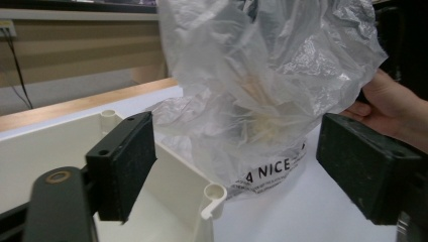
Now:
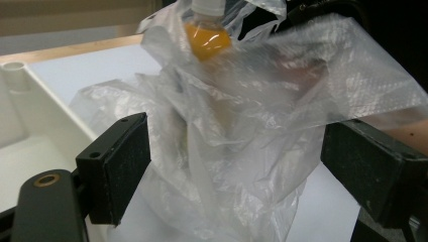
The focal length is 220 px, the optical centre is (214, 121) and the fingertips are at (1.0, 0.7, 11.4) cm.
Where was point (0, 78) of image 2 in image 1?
[98, 122]
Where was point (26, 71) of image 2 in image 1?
[117, 116]
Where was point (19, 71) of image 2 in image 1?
[113, 116]
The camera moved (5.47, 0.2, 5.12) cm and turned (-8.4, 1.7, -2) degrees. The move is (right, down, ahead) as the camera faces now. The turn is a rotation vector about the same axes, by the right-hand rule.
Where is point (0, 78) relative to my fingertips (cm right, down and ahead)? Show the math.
Match in image 1: (98, 122)
Lens distortion: small
With the camera's turn undone = (98, 122) rotated by (8.4, -1.7, 2) degrees = (89, 85)
Parallax in x = 89 − 0 = 89 px
Pixels from centre = 89 − 214 = -125 px
Depth = (focal length × move right − pixels from centre × move ahead) ÷ parallax = (220 × 5.47 − (-125) × 5.12) ÷ 89 = (1203.4 − (-640)) ÷ 89 = 1843.4 ÷ 89 = 20.7 cm
Right of the camera ≈ -20.3 cm
Down from the camera ≈ -4.1 cm
Offset = (right, down, depth) − fingertips = (-20.3, -4.1, 20.7) − (1.0, 0.7, 11.4) = (-21.3, -4.8, 9.3) cm
Between the fingers? no
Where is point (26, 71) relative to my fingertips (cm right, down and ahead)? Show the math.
Match in image 1: (117, 116)
Lens distortion: small
With the camera's turn undone = (117, 116) rotated by (8.4, -1.7, 2) degrees = (108, 79)
Parallax in x = 108 − 26 = 82 px
Pixels from centre = 108 − 214 = -106 px
Depth = (focal length × move right − pixels from centre × move ahead) ÷ parallax = (220 × 5.47 − (-106) × 5.12) ÷ 82 = (1203.4 − (-542.72)) ÷ 82 = 1746.12 ÷ 82 = 21.3 cm
Right of the camera ≈ -18.4 cm
Down from the camera ≈ -4.9 cm
Offset = (right, down, depth) − fingertips = (-18.4, -4.9, 21.3) − (1.0, 0.7, 11.4) = (-19.4, -5.6, 9.9) cm
Between the fingers? no
